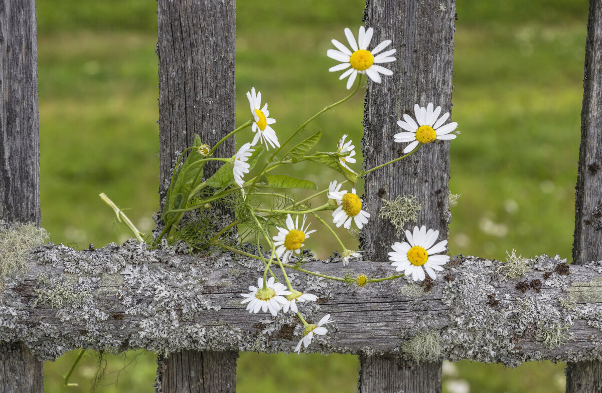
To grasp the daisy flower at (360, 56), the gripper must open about 3.5 centimeters.
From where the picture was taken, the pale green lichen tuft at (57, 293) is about 40.6 centimeters away.
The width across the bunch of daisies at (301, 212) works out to 17.3 centimeters.
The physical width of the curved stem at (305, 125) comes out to 0.2 centimeters.
